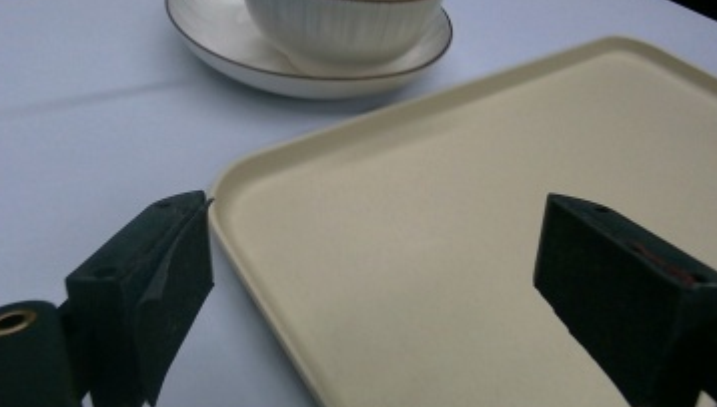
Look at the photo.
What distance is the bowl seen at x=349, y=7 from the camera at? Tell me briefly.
Somewhere near 7.8 in.
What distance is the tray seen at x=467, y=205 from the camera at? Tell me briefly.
Somewhere near 8.8 in.
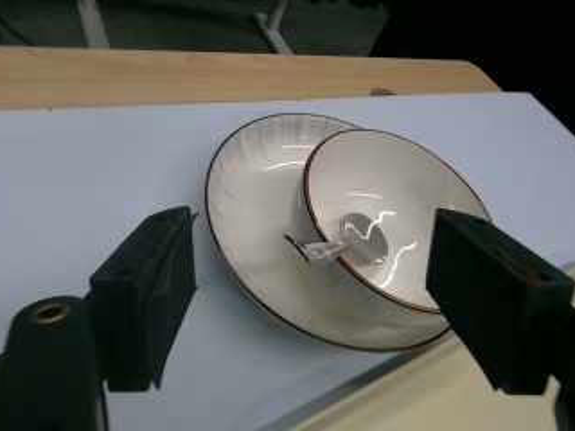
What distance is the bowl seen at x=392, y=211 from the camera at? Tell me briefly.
Somewhere near 9.9 in.
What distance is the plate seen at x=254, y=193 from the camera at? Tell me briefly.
Somewhere near 10.2 in.
